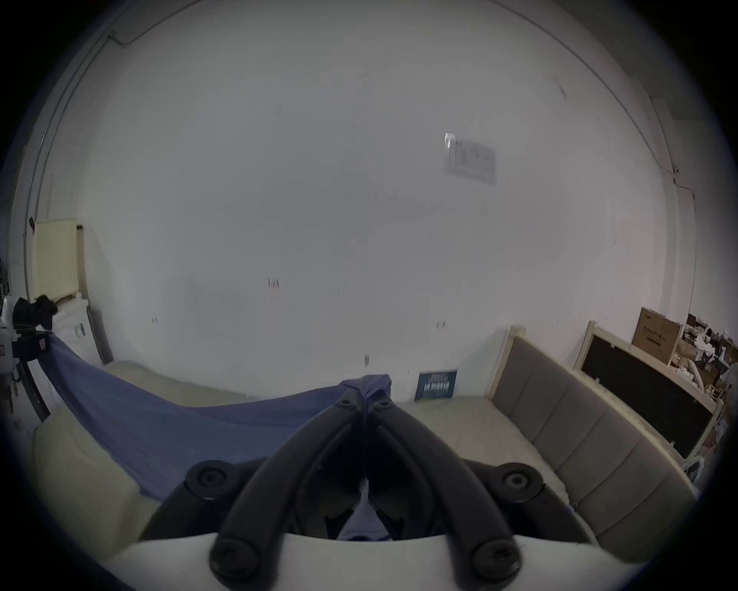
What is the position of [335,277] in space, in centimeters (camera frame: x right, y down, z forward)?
(-10.9, -6.1, 70.5)

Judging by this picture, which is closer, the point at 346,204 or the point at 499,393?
the point at 346,204

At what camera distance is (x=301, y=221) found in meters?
0.650

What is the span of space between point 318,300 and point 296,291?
0.078 metres

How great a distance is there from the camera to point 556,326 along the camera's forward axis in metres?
0.878

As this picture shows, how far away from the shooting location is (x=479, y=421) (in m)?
0.671

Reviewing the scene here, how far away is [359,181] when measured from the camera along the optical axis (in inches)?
25.13

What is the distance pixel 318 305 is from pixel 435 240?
1.497 ft

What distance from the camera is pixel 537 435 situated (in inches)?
19.31

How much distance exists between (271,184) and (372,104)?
1.470 ft

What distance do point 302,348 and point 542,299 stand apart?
1.072 metres

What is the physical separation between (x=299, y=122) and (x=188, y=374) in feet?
3.687

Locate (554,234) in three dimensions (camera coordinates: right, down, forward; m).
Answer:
(0.861, -0.283, 0.749)

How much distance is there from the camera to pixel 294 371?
2.525 feet

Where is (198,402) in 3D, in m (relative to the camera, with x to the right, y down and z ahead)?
(-0.667, 0.417, 0.619)

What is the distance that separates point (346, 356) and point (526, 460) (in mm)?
738

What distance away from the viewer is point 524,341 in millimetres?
694

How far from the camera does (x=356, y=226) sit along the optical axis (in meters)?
0.674

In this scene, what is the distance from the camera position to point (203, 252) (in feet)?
2.069

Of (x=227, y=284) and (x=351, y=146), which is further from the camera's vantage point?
(x=227, y=284)

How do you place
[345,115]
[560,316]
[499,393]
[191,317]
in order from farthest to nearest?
[560,316]
[499,393]
[191,317]
[345,115]

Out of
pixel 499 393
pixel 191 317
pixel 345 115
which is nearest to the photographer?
pixel 345 115

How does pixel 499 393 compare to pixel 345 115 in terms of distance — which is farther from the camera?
pixel 499 393
